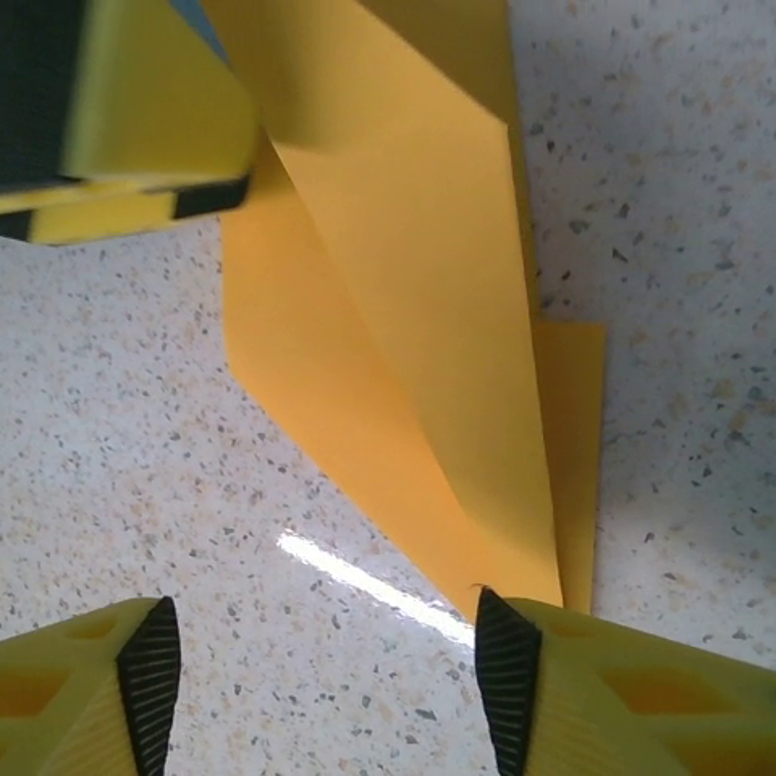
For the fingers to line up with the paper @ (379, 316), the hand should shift 1.2 centimetres to the right.
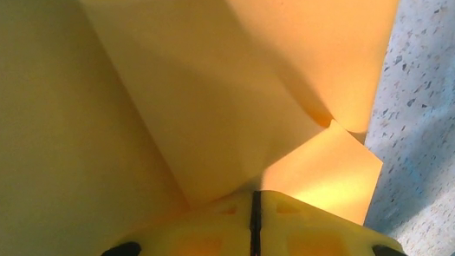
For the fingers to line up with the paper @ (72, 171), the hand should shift 3.2 centimetres to the left.
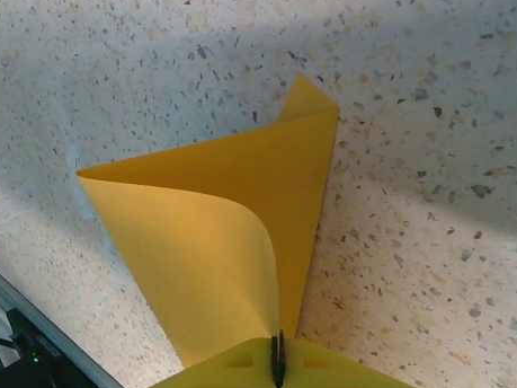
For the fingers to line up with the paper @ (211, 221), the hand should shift 1.8 centimetres to the left.
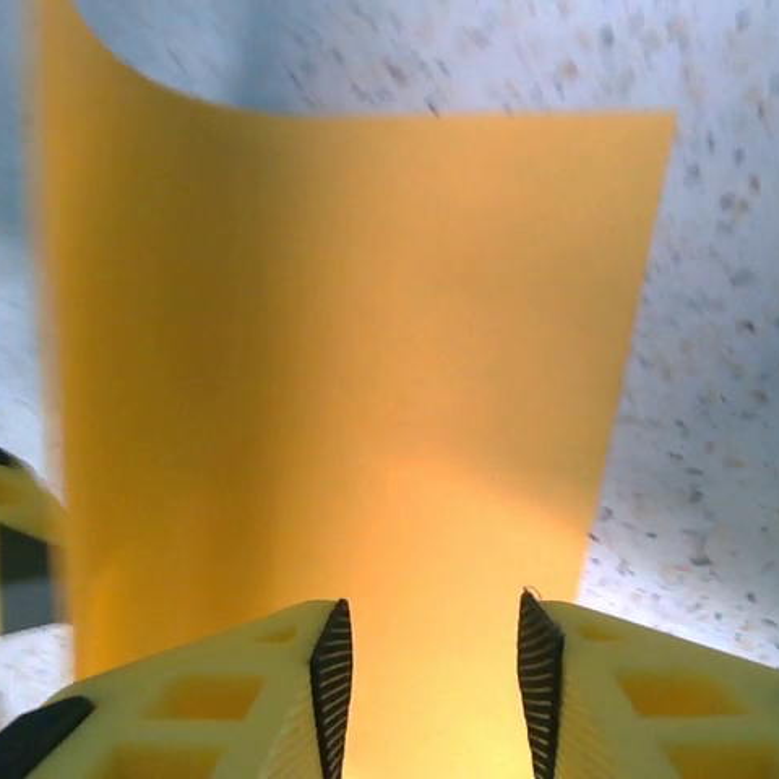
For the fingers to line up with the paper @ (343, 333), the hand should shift 2.2 centimetres to the left.
